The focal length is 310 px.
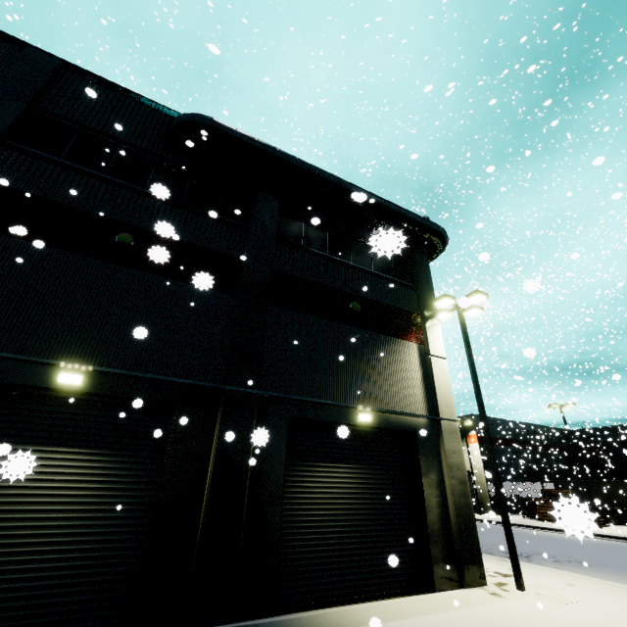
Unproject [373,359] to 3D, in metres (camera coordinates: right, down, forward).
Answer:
(2.24, 1.69, 11.66)

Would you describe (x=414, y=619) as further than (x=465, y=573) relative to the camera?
No

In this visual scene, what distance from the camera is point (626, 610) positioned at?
317 inches

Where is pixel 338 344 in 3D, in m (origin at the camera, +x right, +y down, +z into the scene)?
(0.89, 1.10, 11.19)

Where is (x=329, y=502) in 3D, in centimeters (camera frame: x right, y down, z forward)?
(47, 548, 912)

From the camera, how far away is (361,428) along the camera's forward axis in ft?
35.1

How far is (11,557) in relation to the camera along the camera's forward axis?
597 cm

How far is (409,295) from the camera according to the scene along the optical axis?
46.5 feet

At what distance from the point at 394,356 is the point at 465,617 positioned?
7.32 metres

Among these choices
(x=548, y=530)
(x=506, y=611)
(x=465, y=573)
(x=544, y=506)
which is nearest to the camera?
(x=506, y=611)

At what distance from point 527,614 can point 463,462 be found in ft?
13.7

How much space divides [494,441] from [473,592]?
3711 cm

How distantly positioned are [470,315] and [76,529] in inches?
603

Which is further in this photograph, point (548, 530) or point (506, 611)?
point (548, 530)

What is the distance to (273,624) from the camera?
21.8ft

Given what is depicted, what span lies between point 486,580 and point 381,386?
6.59 meters

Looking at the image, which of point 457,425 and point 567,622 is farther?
point 457,425

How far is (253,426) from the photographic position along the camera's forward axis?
8.47m

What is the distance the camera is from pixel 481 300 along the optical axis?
43.8 ft

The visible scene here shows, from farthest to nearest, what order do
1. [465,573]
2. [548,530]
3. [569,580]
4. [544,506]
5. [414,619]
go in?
[544,506], [548,530], [569,580], [465,573], [414,619]

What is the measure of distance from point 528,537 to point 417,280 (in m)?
20.9

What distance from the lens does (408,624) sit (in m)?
6.84

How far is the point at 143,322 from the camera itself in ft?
27.8
